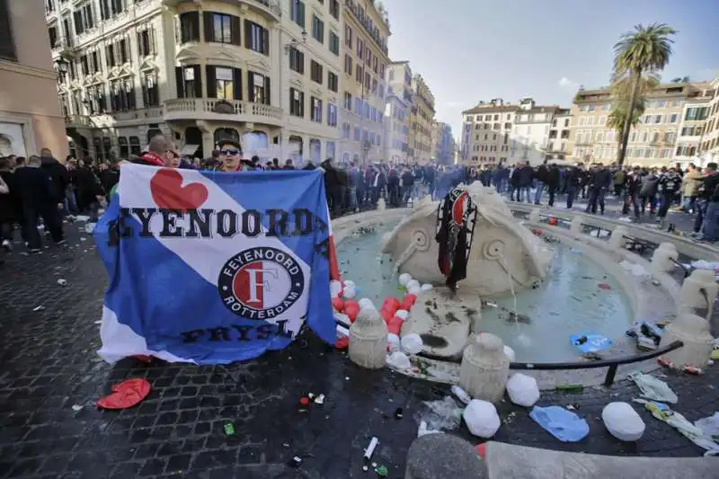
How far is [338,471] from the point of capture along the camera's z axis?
2570 mm

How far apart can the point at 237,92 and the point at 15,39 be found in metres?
9.77

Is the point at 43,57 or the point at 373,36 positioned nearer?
the point at 43,57

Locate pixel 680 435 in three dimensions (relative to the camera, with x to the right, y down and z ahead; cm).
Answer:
(278, 170, 297)

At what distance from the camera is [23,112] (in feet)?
46.5

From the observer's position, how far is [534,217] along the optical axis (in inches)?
490

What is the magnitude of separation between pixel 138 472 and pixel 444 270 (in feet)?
15.6

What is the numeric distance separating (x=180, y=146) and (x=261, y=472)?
23.2 m

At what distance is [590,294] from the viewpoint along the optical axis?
7.03 meters

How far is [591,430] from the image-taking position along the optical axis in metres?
3.01

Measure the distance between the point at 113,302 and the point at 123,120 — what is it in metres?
28.6

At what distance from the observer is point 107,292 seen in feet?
11.5

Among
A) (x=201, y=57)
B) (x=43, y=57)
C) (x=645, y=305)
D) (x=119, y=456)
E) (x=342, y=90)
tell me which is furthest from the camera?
(x=342, y=90)

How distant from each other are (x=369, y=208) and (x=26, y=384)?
44.1ft

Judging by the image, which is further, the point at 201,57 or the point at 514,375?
the point at 201,57

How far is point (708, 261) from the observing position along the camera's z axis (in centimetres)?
789

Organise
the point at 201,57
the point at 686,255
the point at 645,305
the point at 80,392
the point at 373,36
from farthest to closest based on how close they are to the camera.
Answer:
the point at 373,36 → the point at 201,57 → the point at 686,255 → the point at 645,305 → the point at 80,392

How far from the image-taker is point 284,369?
368cm

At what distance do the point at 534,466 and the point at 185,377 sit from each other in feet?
10.5

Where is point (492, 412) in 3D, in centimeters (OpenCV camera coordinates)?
(113, 148, 294)

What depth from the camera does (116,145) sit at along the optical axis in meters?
27.4

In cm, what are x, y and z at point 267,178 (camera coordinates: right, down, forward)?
(-100, -67, 374)

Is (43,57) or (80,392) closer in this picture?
(80,392)
